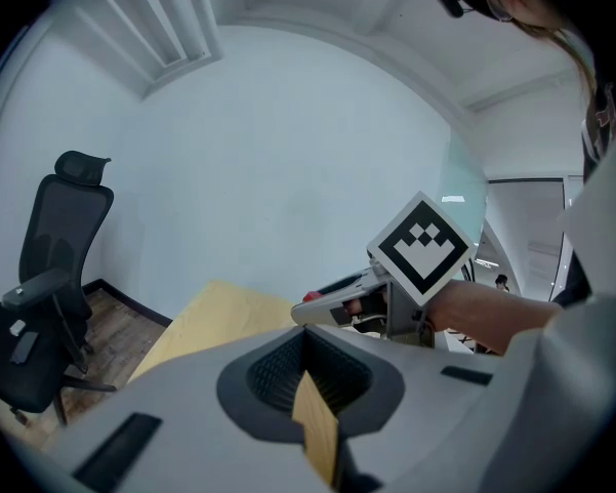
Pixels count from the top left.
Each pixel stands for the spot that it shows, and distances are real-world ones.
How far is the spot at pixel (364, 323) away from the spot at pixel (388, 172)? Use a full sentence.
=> Going straight from the spot at pixel (364, 323) to the spot at pixel (388, 172) covers 106.8 centimeters.
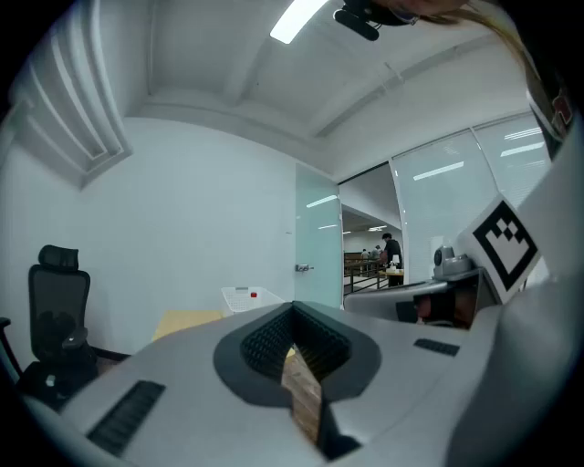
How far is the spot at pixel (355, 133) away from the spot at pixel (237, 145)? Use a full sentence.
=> Going straight from the spot at pixel (355, 133) to the spot at pixel (237, 145) covers 206.2 centimeters.
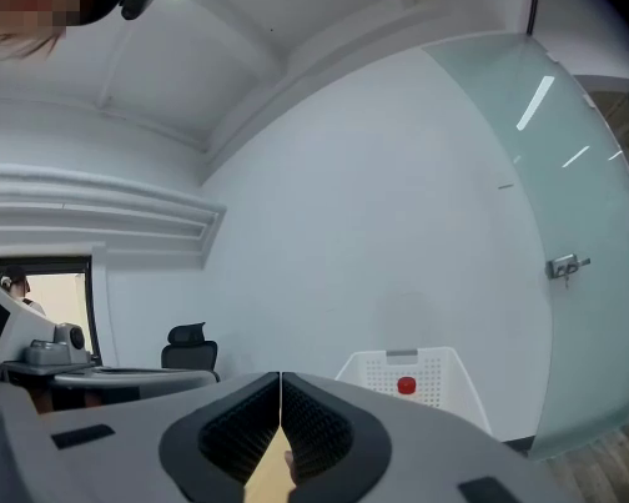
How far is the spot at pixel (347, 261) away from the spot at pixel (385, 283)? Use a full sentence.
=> Going straight from the spot at pixel (347, 261) to the spot at pixel (385, 283) covers 23.4 centimeters.
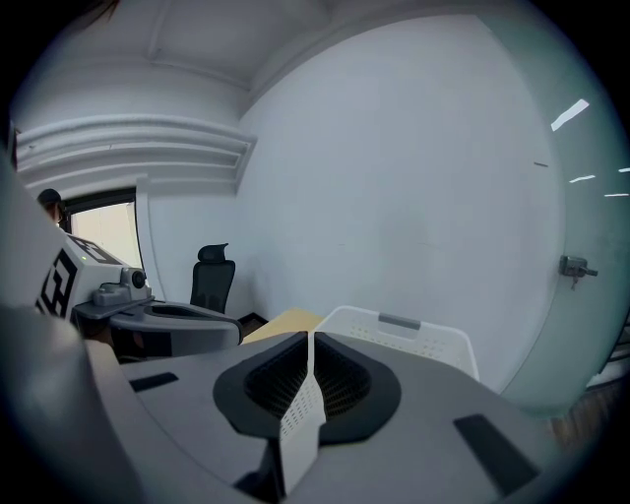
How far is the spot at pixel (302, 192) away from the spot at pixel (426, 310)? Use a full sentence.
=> Going straight from the spot at pixel (302, 192) to the spot at pixel (426, 310) covers 100.1 centimeters.
